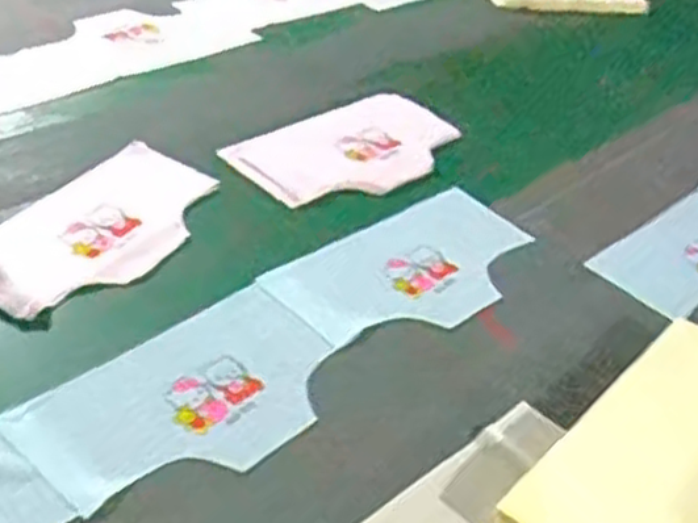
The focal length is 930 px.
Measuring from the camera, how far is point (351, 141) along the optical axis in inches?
43.42

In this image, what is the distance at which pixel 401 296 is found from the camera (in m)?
0.888

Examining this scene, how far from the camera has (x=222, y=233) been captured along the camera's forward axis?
3.067 ft

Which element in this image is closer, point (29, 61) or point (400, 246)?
point (400, 246)

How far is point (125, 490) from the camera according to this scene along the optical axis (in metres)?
0.659

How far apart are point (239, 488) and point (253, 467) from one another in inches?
0.76

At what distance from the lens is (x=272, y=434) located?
0.732 meters

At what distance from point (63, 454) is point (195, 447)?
9.7cm

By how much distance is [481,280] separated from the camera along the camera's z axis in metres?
0.917

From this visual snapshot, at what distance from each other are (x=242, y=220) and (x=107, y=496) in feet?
1.225

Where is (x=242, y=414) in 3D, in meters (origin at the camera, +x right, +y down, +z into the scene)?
(-0.085, 0.123, 0.742)

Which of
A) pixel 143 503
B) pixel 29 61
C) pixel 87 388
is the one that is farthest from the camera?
pixel 29 61

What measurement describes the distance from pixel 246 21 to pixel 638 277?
2.137 feet

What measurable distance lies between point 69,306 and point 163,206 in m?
0.163

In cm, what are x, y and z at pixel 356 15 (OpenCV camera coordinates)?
(1.2, -38.1, 144.1)

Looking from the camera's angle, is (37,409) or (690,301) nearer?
(37,409)

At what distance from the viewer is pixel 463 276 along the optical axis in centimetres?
91.9

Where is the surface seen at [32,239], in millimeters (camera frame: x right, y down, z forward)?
(-294, -20, 850)

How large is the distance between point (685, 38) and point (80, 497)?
1.551m

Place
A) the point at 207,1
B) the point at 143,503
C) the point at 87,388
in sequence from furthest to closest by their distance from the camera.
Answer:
the point at 207,1, the point at 87,388, the point at 143,503

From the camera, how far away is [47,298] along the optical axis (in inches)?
31.46

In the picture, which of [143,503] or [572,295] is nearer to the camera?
[143,503]

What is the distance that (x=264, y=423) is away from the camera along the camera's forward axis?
0.740m
